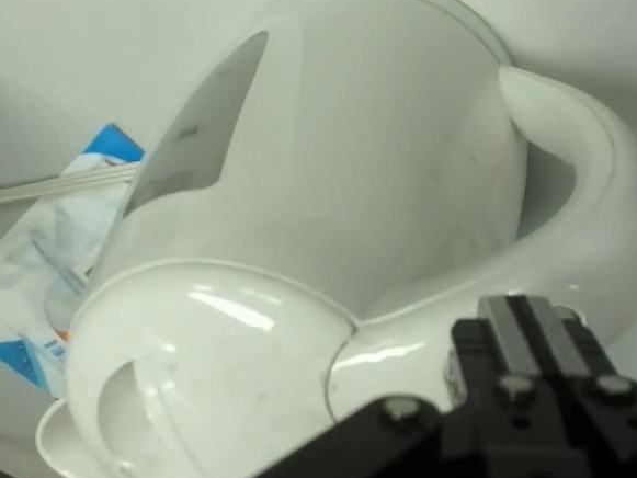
Prompt: Find the distance between the flat blue-and-white plastic packet at column 35, row 293 and the camera. Roughly is fine.
Response: about 53cm

Prompt: I want to know how far point column 149, row 361 is from the camera. Roughly is fine.
Response: about 22cm

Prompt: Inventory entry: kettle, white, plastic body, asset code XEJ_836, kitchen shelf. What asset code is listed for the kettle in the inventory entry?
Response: XEJ_836

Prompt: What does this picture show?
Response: A close view of a white electric kettle with a curved handle, with a blue-and-white plastic packet behind it and part of a black gripper at the lower right.

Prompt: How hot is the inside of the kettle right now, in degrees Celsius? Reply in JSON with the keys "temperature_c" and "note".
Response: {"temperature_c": null, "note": "The temperature can't be told from the photo."}

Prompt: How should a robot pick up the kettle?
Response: Grip it firmly by its curved handle and keep it upright in case there is water inside.

Prompt: depth from camera for point column 311, row 25
Roughly is fine.
Response: about 32cm

